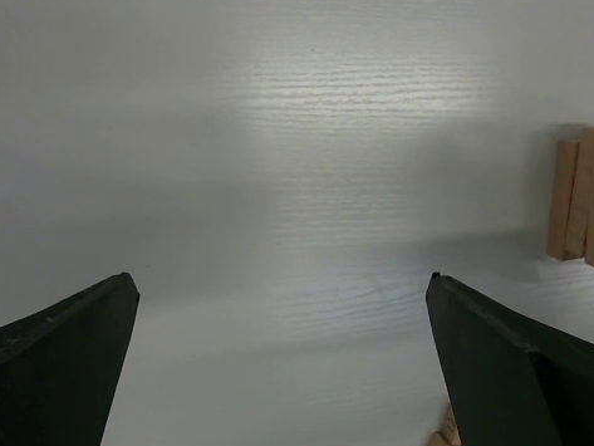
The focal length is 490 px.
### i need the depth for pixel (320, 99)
I'd estimate 0.255 m.

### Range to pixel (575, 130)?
Estimated at 0.296 m.

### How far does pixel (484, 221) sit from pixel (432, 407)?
Looks like 0.131 m.

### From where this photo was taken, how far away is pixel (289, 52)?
Around 0.245 m.

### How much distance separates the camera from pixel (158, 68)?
Roughly 0.233 m from the viewpoint.

